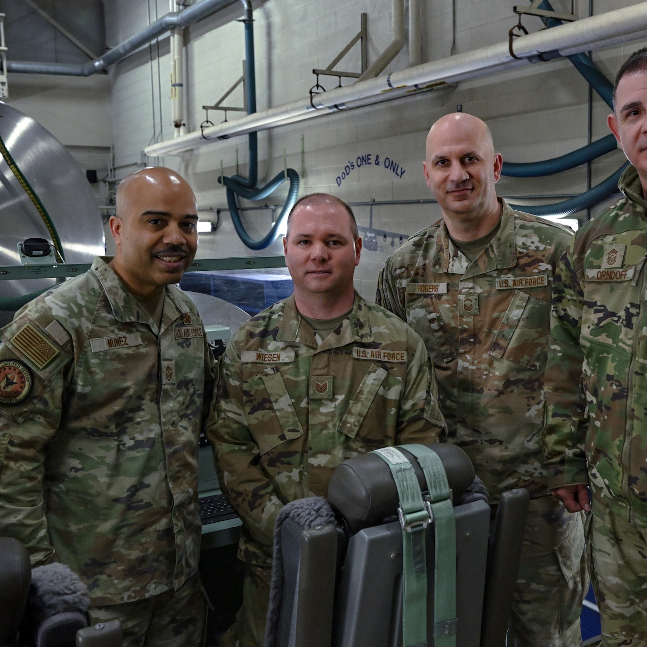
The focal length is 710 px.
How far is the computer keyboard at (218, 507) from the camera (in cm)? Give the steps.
Edge pixels: (200, 519), (236, 511)
Actual size ~ 10.8 cm
Size in pixels = sqrt((236 - 200)**2 + (519 - 511)**2) = 37 px
Distance = focal length * actual size / size in pixels = 710 * 10.8 / 37 = 207.2 cm
